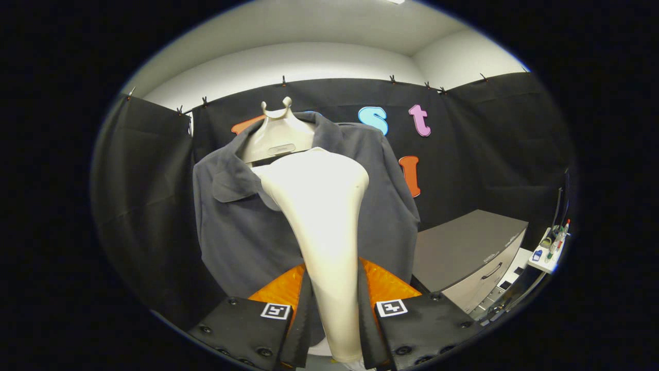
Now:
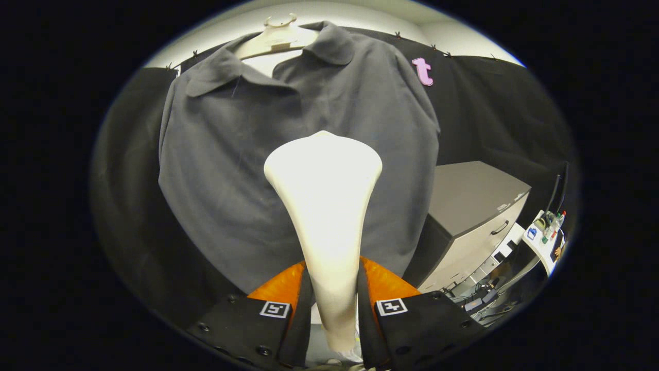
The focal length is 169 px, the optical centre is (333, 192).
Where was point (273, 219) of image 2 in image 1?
hidden
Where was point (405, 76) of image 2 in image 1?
[390, 171]
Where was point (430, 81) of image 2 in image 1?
[428, 131]
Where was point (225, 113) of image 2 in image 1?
[250, 221]
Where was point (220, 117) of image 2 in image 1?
[247, 223]
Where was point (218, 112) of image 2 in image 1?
[244, 219]
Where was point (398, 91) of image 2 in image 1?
[384, 189]
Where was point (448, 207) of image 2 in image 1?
[434, 272]
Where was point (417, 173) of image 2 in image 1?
[400, 256]
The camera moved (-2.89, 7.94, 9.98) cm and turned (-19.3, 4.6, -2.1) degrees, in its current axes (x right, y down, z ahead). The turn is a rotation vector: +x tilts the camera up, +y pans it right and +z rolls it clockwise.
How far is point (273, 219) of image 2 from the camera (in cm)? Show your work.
Same point in image 1: hidden, so can't triangulate
Depth by eye ≈ 23.3 cm
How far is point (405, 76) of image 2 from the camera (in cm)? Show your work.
Same point in image 1: (390, 171)
Lens distortion: too large to triangulate
Depth by eye ≈ 20.0 cm
